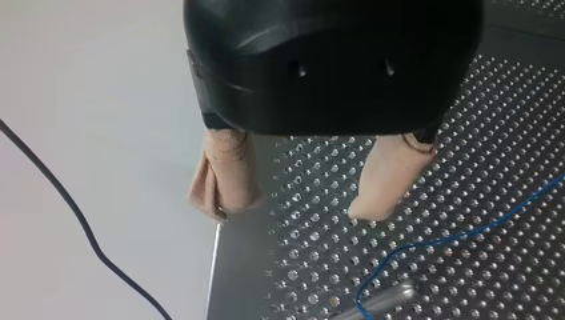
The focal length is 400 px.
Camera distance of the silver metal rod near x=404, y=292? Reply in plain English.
Estimated at 22.7 cm.

